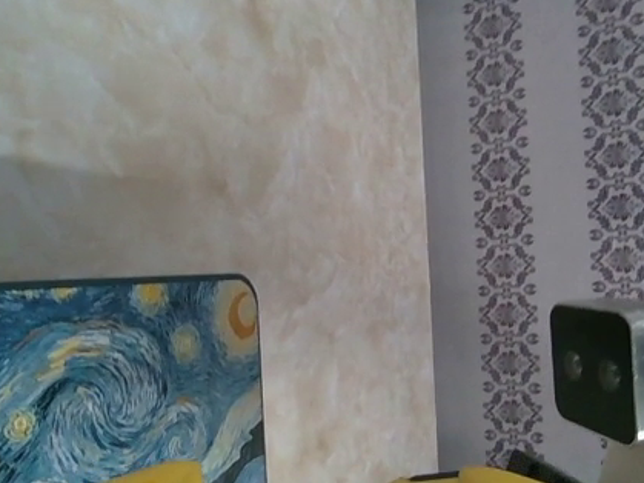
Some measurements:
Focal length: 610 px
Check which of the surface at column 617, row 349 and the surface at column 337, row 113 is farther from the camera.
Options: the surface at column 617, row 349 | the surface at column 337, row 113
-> the surface at column 337, row 113
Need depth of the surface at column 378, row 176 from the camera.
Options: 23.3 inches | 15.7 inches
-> 23.3 inches
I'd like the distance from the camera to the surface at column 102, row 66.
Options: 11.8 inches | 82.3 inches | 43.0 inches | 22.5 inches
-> 11.8 inches
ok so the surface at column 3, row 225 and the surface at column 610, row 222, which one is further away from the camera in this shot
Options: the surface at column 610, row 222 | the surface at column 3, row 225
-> the surface at column 610, row 222
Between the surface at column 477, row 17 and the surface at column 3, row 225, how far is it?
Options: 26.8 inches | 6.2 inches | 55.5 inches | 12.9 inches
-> 26.8 inches
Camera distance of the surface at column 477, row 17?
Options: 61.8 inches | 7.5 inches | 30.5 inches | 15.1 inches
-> 30.5 inches
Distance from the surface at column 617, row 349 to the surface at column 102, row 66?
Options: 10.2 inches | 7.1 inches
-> 10.2 inches
